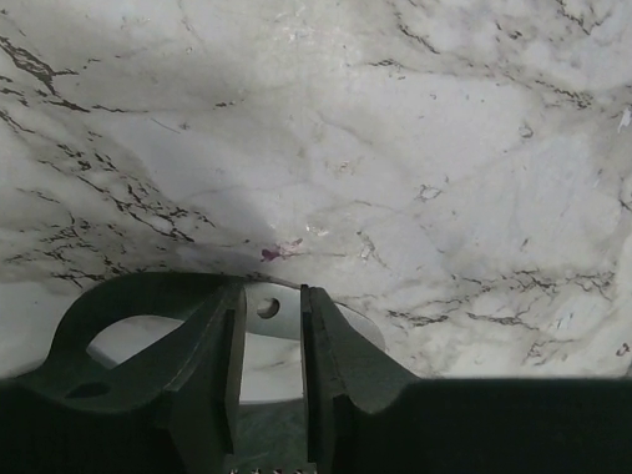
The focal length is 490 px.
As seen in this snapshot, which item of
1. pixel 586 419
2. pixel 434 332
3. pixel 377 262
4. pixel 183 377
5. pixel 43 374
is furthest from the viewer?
pixel 434 332

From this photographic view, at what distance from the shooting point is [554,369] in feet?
0.82

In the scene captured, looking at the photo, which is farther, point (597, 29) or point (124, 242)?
point (597, 29)

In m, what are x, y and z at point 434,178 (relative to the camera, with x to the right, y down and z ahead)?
(0.042, -0.021, 0.177)

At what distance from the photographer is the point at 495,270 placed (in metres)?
0.21

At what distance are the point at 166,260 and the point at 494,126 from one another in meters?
0.12

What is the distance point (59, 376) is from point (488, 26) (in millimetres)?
174

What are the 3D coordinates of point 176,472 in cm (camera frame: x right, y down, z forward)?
(-2.2, 3.6, 7.4)

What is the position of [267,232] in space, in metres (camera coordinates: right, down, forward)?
(-0.016, -0.001, 0.158)

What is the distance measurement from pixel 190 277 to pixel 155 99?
5.5 centimetres

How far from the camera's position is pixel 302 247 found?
0.17m

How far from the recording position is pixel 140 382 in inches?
2.99

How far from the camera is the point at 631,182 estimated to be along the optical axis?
22.0 cm

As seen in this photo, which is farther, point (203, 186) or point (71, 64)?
point (203, 186)

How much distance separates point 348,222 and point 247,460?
98 millimetres

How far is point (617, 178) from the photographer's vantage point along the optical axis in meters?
0.22

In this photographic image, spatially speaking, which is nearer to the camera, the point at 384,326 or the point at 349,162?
the point at 349,162

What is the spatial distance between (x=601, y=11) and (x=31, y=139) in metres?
0.19

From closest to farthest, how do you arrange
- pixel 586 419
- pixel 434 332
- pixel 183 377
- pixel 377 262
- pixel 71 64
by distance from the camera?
pixel 586 419, pixel 183 377, pixel 71 64, pixel 377 262, pixel 434 332

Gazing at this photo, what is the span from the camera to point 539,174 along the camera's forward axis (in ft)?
0.64

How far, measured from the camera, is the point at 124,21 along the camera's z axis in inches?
4.74

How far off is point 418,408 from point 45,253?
5.10 inches

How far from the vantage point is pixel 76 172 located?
129 millimetres
